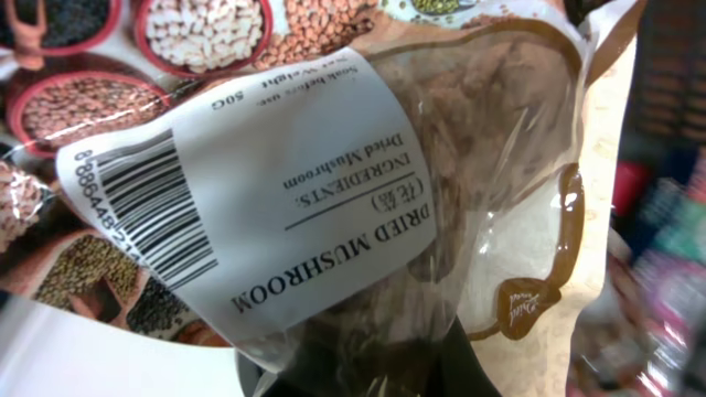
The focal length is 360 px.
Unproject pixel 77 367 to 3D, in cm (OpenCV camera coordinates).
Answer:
(-27.3, 16.6, 34.8)

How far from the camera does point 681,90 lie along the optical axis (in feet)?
1.024

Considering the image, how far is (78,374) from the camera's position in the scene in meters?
0.349

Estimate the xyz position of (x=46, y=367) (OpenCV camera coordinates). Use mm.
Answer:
(-296, 162, 341)

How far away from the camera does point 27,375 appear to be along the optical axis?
335mm

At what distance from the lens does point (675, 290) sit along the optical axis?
0.285 meters

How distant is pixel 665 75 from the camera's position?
31.4 centimetres

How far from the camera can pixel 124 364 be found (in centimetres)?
35.9

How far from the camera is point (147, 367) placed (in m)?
0.363

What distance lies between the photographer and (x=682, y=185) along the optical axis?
1.004 ft

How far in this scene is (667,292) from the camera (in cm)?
28.6
